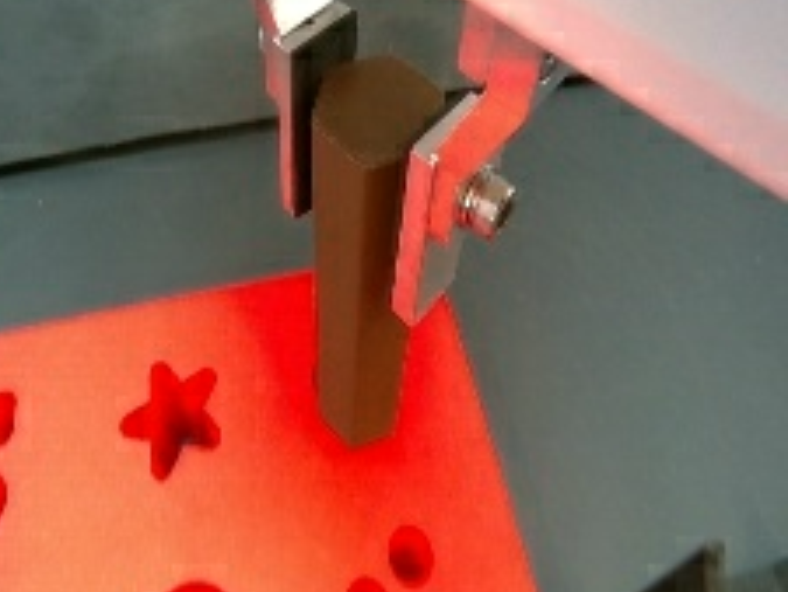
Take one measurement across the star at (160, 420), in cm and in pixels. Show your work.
Actual size ≈ 3.3 cm
Opposite edges: (124, 420), (211, 420)
Size in the image = 211 − 124 = 87 px
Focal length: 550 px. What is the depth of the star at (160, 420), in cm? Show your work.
Depth = focal length × actual size / size in the image = 550 × 3.3 / 87 = 20.9 cm
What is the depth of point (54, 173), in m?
0.329
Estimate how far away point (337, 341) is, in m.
0.163
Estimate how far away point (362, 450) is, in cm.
20.1
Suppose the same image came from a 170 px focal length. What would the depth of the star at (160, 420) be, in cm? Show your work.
Depth = focal length × actual size / size in the image = 170 × 3.3 / 87 = 6.4 cm
